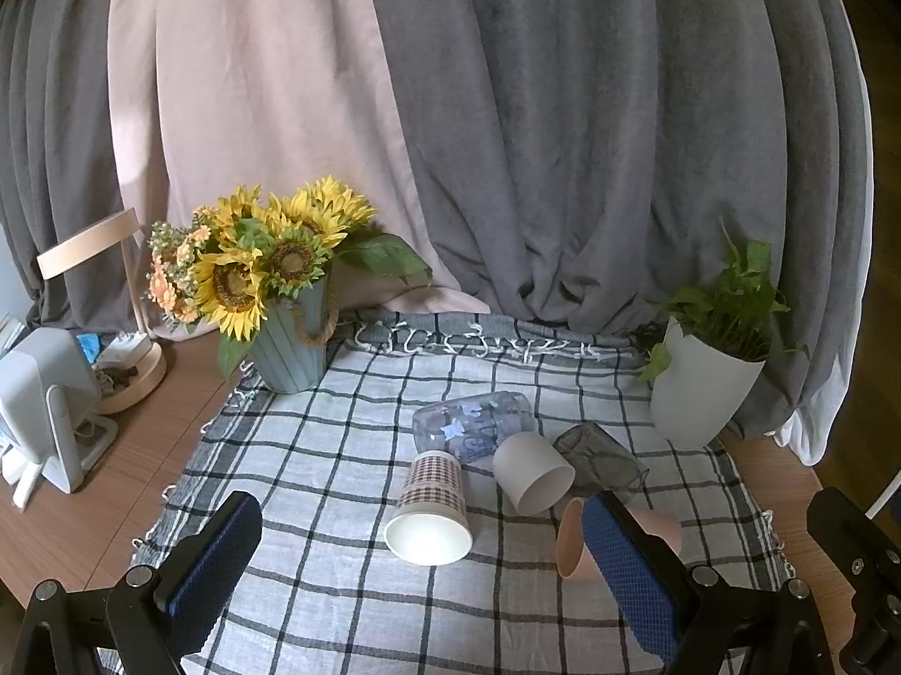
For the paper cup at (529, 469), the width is 0.062 metres.
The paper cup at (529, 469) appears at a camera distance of 0.341 metres.
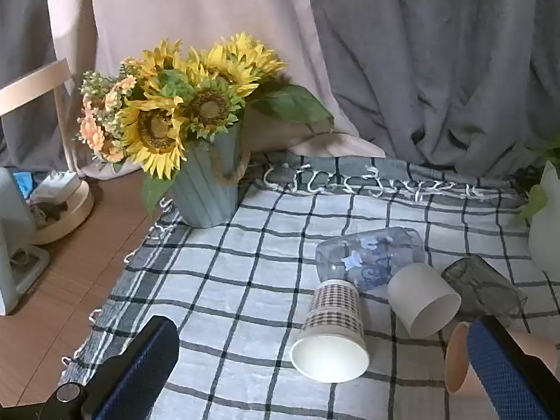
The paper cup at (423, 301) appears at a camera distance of 0.338 metres.
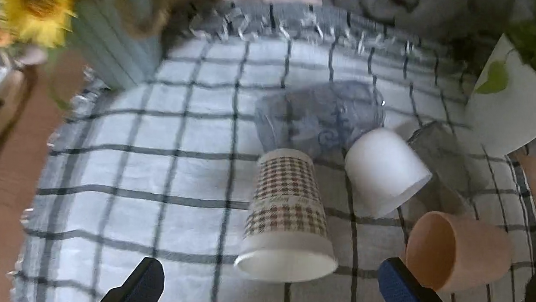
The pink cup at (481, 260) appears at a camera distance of 0.164 metres.
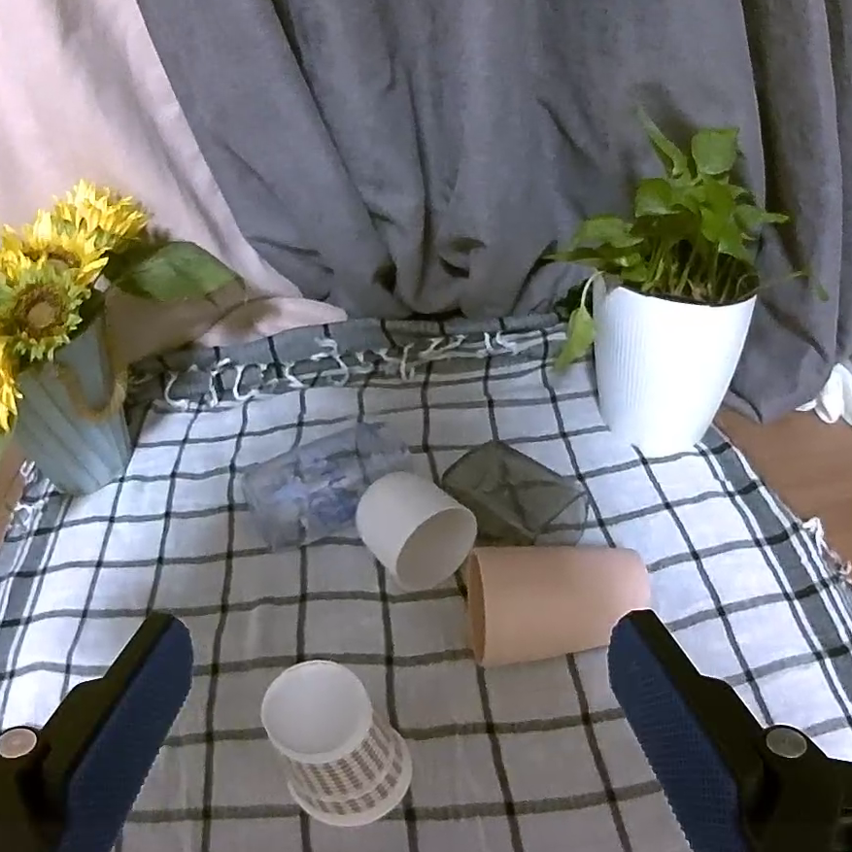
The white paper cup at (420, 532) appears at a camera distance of 0.385 metres.
